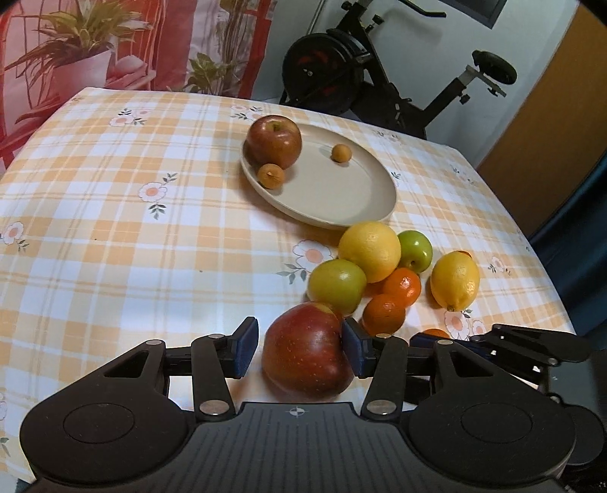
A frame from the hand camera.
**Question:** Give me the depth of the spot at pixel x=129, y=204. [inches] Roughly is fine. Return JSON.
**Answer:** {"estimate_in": 10}

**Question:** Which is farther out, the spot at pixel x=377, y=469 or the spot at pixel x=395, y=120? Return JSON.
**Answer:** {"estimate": "spot at pixel x=395, y=120"}

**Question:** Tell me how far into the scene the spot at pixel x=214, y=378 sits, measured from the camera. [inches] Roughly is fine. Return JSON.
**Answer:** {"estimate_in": 3}

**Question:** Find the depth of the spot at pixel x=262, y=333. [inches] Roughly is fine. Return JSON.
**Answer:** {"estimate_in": 8}

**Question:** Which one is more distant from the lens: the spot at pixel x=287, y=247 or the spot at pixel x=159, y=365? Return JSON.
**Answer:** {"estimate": "spot at pixel x=287, y=247"}

